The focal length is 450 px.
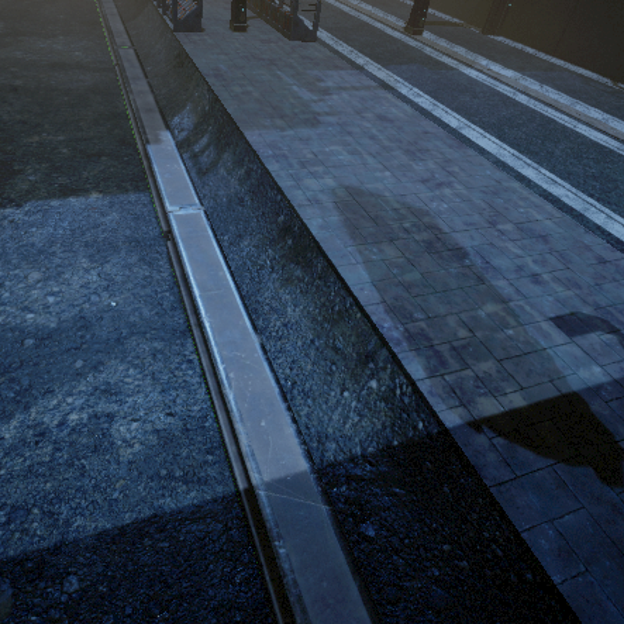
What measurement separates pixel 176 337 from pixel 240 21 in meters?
13.8

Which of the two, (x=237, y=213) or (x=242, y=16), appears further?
(x=242, y=16)

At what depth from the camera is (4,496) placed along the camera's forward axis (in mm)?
4603

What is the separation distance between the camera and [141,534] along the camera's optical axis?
183 inches

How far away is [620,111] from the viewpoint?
14173 millimetres

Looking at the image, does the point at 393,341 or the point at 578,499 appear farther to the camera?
the point at 393,341

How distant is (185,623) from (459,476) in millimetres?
2959

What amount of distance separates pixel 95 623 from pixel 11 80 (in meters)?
14.7

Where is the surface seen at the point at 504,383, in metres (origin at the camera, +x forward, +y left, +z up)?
(5.55, -2.18, -0.80)

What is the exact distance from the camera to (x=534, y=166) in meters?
10.3

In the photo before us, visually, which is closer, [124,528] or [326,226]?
[124,528]

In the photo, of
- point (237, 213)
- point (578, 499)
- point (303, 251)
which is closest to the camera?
point (578, 499)

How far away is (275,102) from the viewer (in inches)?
433

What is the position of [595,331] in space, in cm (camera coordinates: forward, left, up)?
(652, -372, -23)

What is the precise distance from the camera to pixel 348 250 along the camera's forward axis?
6950mm

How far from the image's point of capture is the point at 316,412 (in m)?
5.88

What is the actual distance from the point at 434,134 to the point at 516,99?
4.76 m

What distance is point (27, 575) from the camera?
13.7 ft

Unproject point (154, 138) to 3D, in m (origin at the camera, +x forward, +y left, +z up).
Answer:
(9.41, 3.51, 3.85)

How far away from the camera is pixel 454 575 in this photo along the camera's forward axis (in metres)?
4.58

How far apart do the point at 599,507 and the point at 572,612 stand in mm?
1067

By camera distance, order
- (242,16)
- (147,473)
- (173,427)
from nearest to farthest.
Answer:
(147,473) < (173,427) < (242,16)

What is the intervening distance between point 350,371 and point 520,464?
209cm
